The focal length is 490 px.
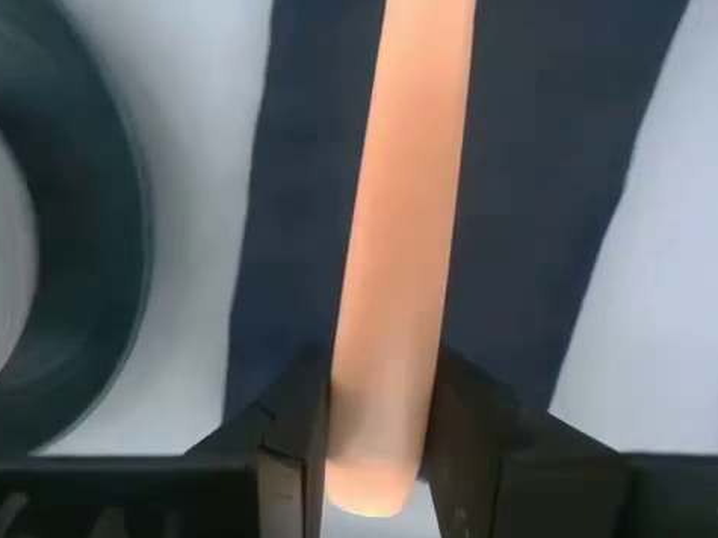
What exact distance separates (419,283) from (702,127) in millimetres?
133

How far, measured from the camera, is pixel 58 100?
0.16 metres

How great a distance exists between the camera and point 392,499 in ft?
0.31

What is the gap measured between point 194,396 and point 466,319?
4.35 inches

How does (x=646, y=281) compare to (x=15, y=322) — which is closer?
(x=15, y=322)

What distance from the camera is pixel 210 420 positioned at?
0.20 m

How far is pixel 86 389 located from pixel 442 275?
13.9 cm

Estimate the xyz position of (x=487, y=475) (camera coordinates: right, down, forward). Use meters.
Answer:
(0.017, 0.027, 0.065)

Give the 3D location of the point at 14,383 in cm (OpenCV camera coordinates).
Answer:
(-13.0, 4.3, 17.4)

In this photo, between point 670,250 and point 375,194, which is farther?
point 670,250

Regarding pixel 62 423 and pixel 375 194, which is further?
pixel 62 423

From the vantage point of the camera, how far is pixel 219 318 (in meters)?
0.19

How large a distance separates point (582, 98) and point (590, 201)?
0.100ft

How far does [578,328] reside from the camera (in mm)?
180

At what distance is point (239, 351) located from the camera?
0.592 feet

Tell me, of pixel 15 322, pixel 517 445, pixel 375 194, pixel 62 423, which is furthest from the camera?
pixel 62 423

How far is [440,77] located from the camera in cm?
8.2

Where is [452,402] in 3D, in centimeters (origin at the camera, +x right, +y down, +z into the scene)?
(1.4, 2.1, 7.7)

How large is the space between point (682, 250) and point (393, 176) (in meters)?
0.13

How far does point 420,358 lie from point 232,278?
0.363ft

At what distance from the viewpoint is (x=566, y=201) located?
0.16 metres

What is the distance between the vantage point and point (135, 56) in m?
0.17

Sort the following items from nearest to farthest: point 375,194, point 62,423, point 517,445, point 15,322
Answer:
point 517,445, point 375,194, point 15,322, point 62,423
